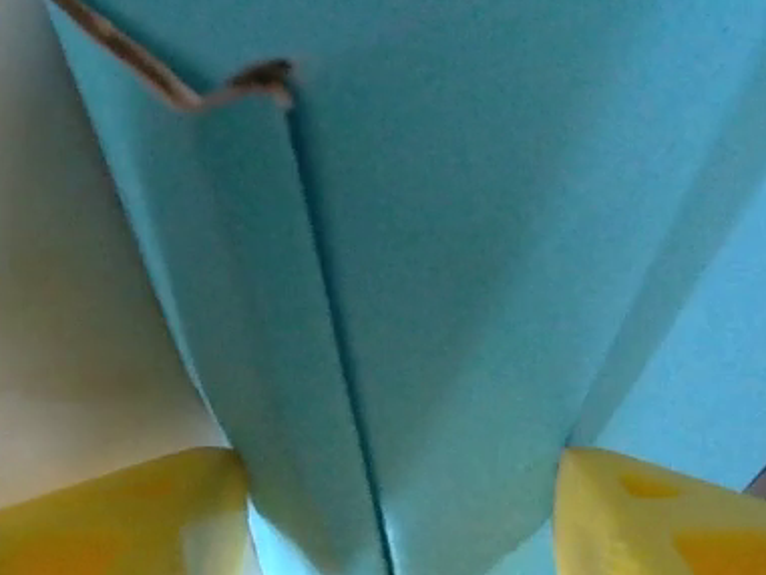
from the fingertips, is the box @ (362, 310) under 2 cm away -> No.
